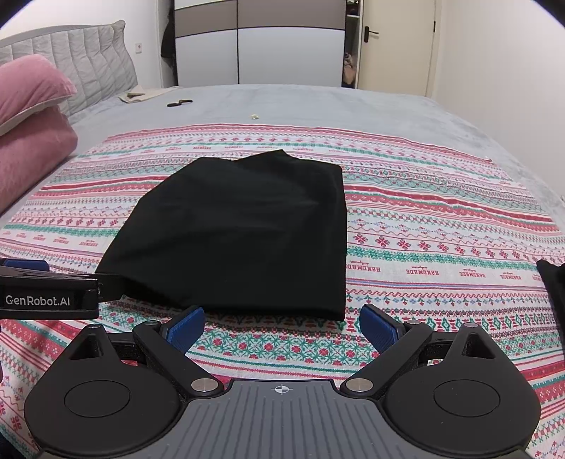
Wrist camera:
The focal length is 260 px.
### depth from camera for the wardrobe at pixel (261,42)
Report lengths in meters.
1.693 meters, roughly.

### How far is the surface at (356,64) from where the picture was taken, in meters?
Close to 1.732 meters.

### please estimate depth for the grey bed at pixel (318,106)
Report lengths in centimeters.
It's 84.5 centimeters away.

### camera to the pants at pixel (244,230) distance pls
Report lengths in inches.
Approximately 11.0 inches.

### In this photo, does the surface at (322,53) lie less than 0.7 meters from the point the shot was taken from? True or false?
false

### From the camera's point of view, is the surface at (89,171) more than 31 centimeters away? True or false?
true

